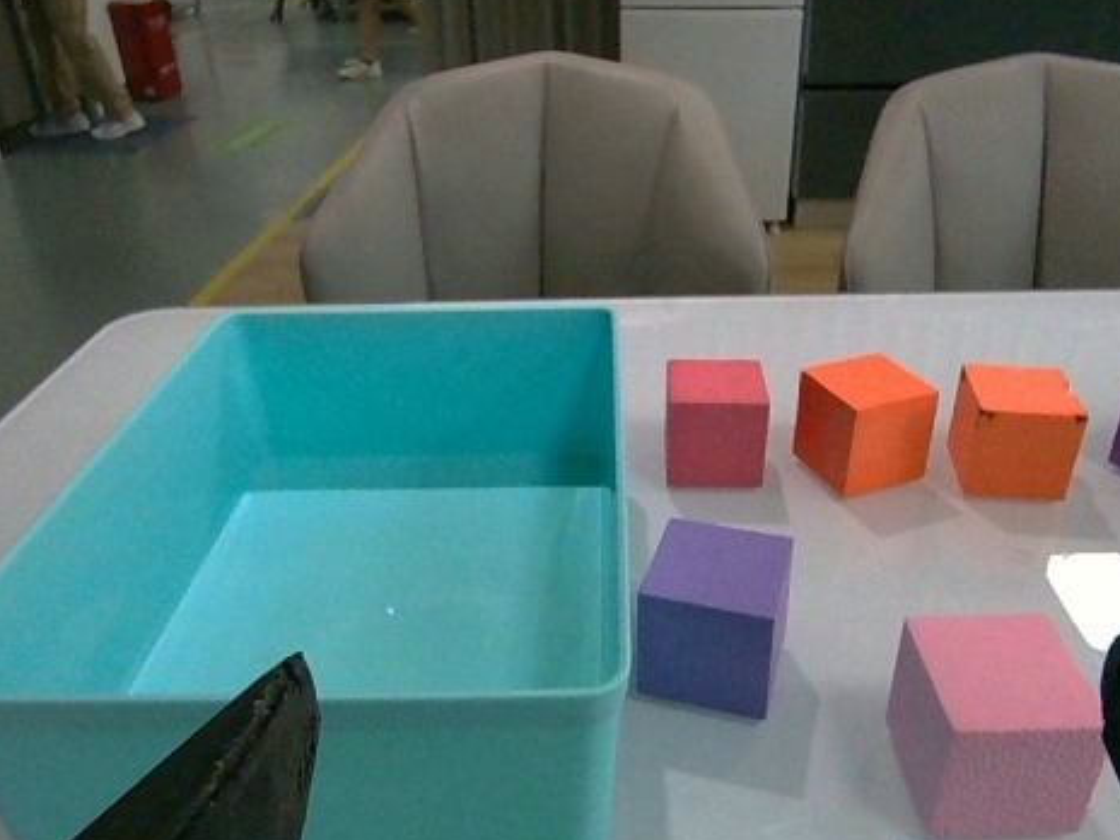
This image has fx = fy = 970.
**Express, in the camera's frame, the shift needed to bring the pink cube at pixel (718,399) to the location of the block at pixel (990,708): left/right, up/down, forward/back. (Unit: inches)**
2.8 right; 4.8 down; 8.5 back

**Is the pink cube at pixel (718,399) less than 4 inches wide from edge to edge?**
yes

